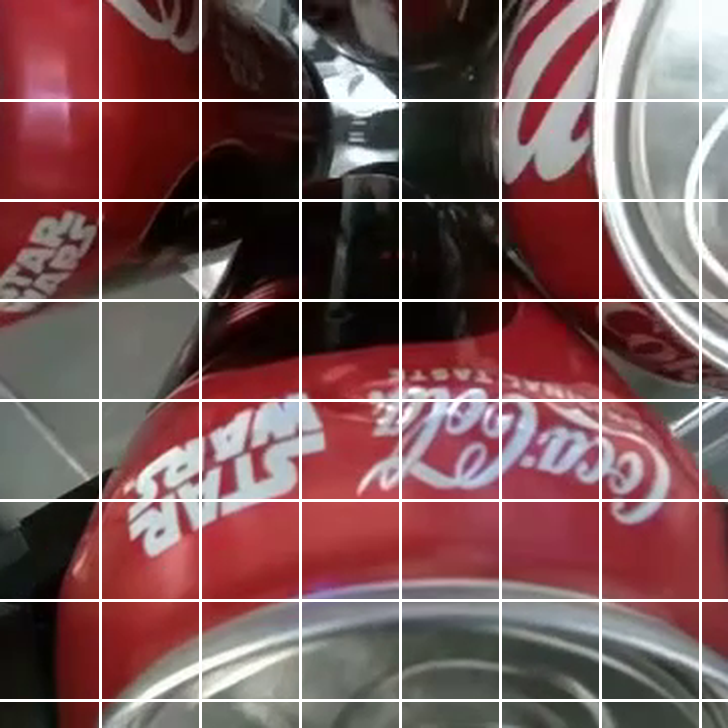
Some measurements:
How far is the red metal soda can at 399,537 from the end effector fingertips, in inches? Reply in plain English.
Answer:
The red metal soda can at 399,537 is located 2 in from the end effector's fingertips.
